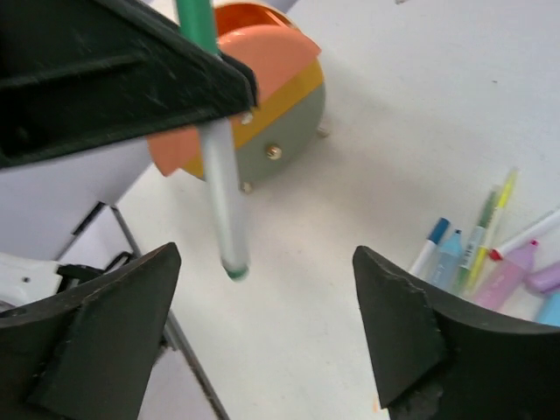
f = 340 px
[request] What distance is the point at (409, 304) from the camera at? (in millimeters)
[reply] I'd say 90 mm.
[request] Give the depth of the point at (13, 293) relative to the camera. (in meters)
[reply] Somewhere near 0.413 m.
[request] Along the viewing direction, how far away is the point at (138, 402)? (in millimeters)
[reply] Its depth is about 111 mm.
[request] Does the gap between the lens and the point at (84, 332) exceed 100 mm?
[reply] Nope
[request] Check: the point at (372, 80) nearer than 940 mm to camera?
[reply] Yep
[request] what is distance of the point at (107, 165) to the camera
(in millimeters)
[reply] The camera is 748 mm from the point at (107, 165).
